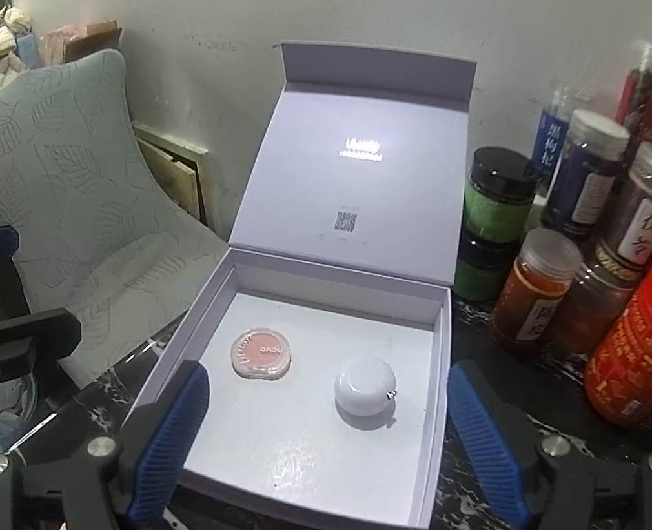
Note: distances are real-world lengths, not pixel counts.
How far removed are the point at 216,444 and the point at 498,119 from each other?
1.551ft

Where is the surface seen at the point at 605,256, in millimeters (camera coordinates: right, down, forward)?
(267, -7, 312)

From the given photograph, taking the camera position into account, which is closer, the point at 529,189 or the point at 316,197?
the point at 529,189

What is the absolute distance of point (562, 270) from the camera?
308 millimetres

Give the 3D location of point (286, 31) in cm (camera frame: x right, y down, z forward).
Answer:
(-6.6, -38.2, 57.0)

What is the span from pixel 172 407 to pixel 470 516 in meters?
0.285

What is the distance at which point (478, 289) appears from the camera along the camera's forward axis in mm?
415

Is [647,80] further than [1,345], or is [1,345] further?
[647,80]

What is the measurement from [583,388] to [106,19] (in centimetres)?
139.2

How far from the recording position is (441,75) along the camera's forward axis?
401 mm

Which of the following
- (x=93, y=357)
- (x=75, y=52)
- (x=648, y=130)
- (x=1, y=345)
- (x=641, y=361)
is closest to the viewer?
(x=1, y=345)

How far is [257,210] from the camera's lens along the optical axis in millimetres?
407

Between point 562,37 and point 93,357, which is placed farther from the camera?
point 93,357

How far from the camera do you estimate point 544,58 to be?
359 mm

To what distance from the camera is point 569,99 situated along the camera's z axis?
329 millimetres

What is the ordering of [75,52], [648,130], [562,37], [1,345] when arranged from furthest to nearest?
[75,52]
[562,37]
[648,130]
[1,345]

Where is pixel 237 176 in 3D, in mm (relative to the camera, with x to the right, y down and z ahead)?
(-198, -198, 860)

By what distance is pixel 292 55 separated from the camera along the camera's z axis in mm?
426

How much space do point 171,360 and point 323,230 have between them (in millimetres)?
190

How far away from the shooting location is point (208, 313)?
372 millimetres

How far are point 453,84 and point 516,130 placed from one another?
0.101 meters

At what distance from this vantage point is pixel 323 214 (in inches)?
15.61

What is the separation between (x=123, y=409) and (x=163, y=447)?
0.993 feet
